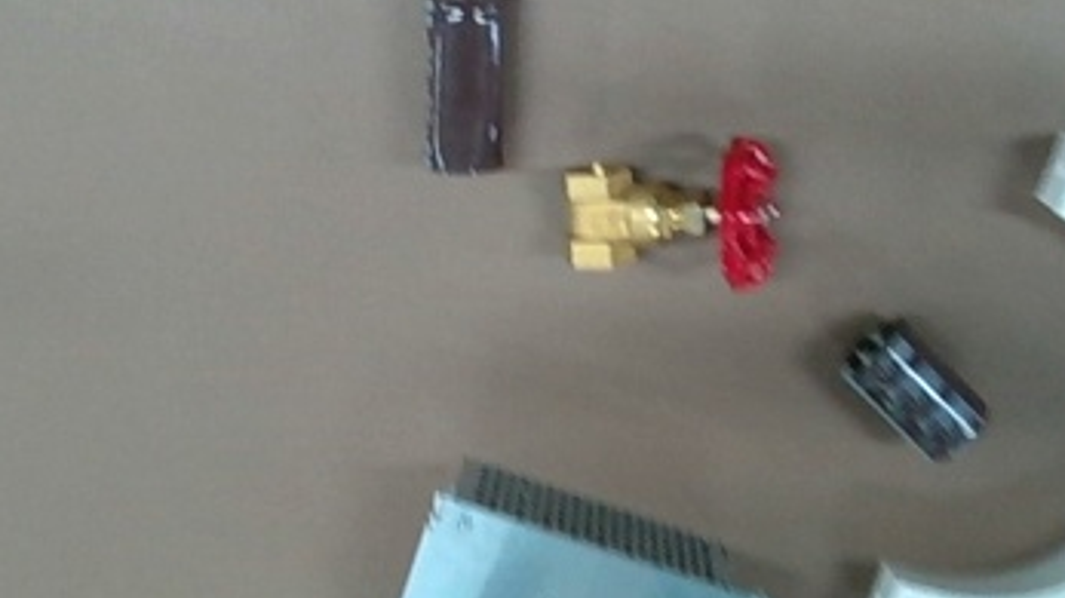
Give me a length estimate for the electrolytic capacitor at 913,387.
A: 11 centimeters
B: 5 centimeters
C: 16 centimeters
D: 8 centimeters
B
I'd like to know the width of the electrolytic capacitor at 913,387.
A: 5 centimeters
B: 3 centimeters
B
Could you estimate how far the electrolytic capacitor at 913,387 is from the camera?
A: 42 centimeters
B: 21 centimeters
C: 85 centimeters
A
